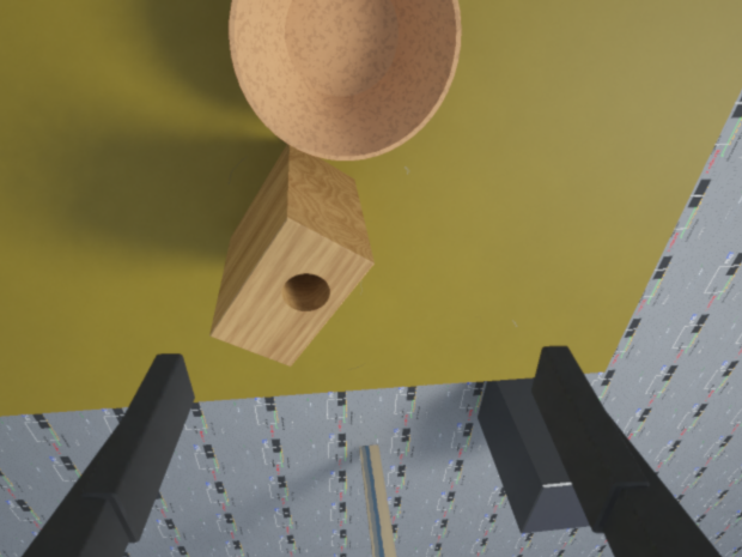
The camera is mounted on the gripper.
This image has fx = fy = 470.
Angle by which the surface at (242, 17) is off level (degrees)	60 deg
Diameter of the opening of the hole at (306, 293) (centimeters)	1.9 centimeters
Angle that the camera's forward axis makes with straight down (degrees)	37 deg
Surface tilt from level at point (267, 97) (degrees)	59 deg
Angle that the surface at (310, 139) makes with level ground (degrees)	60 deg
